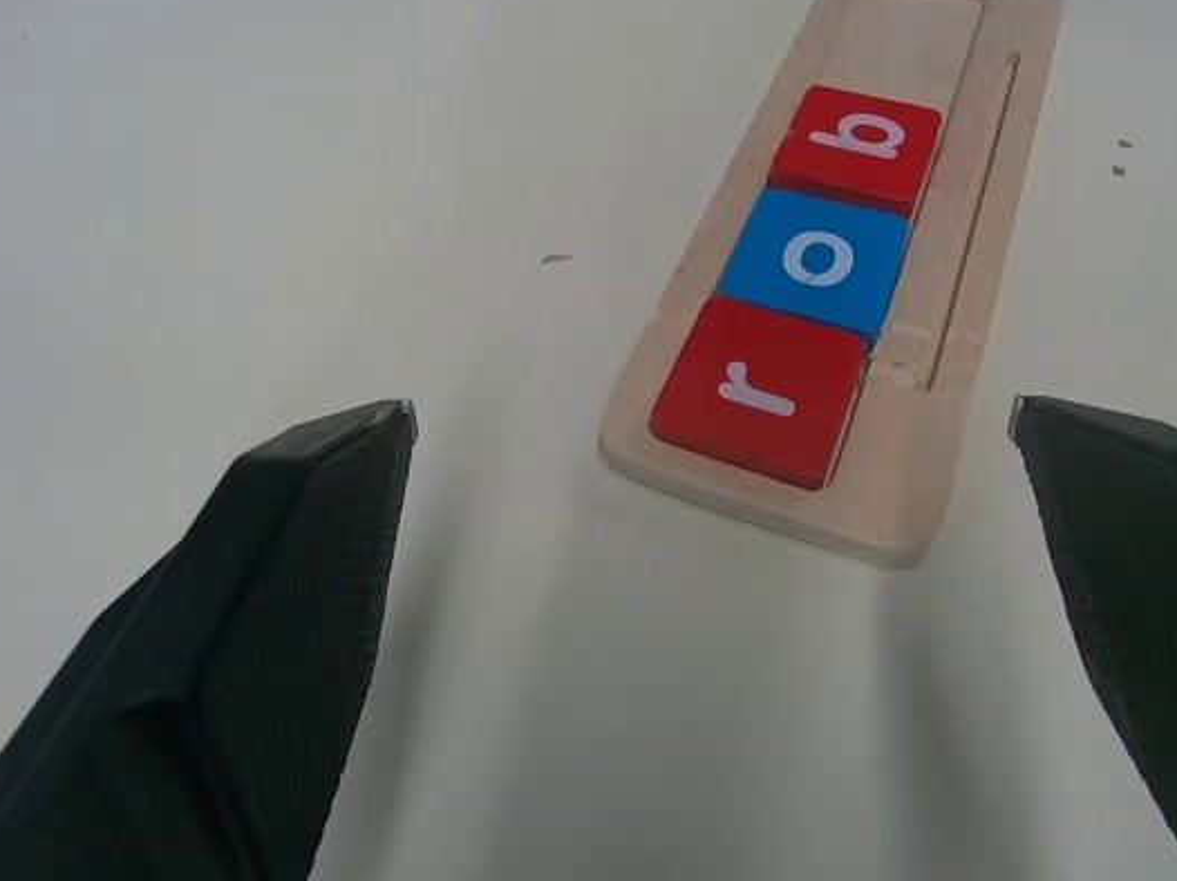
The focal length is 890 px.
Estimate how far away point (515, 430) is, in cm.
17.1
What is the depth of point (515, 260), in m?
0.198
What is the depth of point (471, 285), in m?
0.194
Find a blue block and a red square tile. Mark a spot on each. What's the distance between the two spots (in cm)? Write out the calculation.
Blue block: at (820, 260), depth: about 17.4 cm
Red square tile: at (761, 387), depth: about 15.6 cm
Offset in the image plane: about 2.8 cm
Depth offset = 17.4 - 15.6 = 1.8 cm
Straight-line distance = sqrt(offset in the image plane^2 + depth offset^2) = sqrt(2.8^2 + 1.8^2) = 3.3 cm
